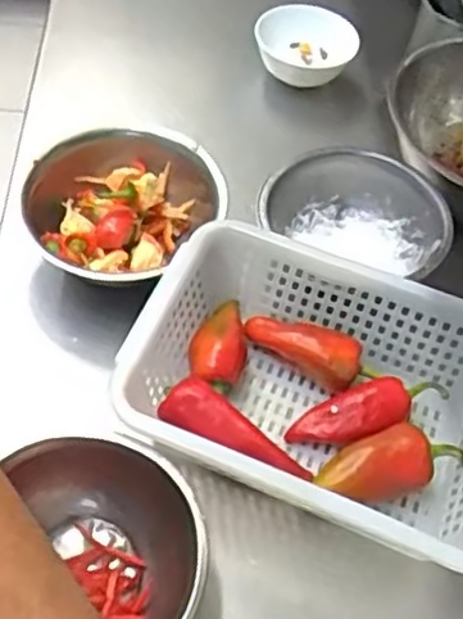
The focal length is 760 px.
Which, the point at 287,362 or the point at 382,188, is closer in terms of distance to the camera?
the point at 287,362

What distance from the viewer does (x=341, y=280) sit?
1.921 ft

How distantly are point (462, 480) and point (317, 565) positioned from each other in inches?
4.60

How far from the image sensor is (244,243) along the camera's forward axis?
1.951ft

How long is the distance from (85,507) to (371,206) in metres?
0.360

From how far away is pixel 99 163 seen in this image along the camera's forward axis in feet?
2.217

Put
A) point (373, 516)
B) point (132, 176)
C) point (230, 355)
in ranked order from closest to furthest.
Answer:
point (373, 516) < point (230, 355) < point (132, 176)

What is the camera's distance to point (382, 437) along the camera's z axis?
54.7 cm

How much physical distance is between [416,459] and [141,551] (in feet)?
0.641

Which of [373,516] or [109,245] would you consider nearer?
[373,516]

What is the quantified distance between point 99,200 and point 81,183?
3.3 centimetres

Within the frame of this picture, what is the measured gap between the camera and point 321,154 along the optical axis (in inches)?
26.55

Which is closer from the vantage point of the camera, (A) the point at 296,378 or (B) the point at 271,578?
(B) the point at 271,578

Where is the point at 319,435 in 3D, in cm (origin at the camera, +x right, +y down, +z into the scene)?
(6.4, 9.1, 56.9)

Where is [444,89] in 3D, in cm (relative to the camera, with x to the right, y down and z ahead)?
(21.5, -22.2, 76.0)

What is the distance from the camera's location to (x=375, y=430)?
558 millimetres

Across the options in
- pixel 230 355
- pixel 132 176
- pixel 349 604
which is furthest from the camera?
pixel 132 176

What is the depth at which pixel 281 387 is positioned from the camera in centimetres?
60.5

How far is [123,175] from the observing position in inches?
26.16

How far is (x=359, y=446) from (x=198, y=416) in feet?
0.374

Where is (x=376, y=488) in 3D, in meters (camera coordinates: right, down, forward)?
(0.097, 0.120, 0.533)

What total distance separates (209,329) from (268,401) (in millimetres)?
73

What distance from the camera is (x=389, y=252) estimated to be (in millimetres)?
684
